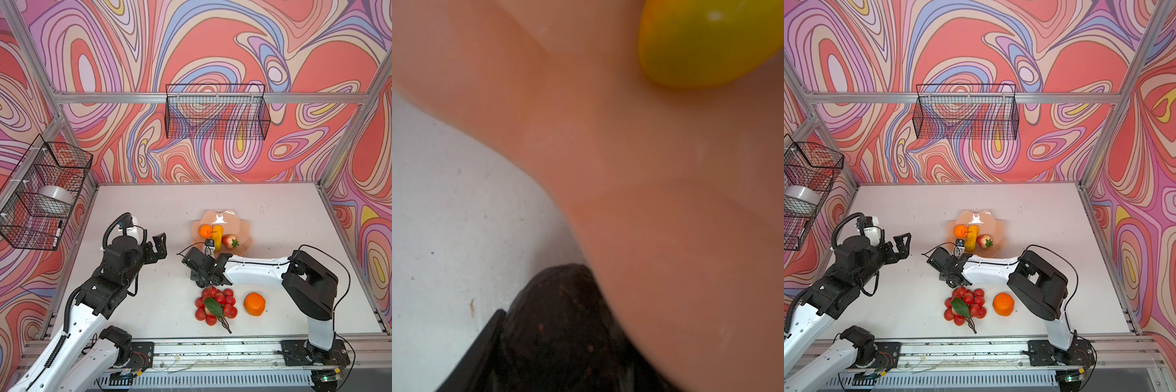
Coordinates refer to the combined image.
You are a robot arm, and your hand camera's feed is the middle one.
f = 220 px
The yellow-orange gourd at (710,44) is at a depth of 0.064 metres.
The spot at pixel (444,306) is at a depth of 0.121 metres.
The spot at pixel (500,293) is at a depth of 0.117 metres.
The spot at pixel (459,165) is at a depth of 0.118 metres.
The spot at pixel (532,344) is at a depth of 0.064 metres.
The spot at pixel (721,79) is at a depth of 0.073 metres.
